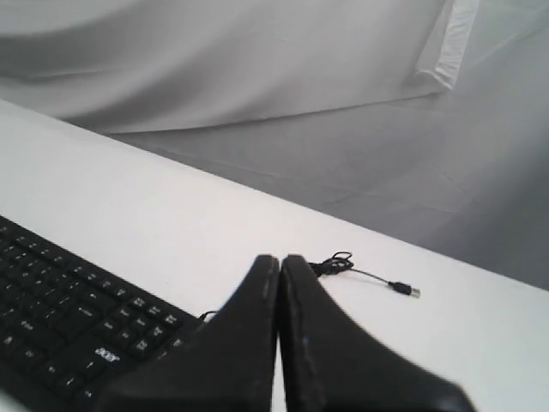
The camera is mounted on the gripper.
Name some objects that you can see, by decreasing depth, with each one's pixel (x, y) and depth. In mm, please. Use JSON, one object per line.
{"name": "gray fabric curtain", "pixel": [105, 66], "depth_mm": 1226}
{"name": "black USB cable", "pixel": [340, 263], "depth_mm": 562}
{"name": "black keyboard", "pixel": [69, 326], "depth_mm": 363}

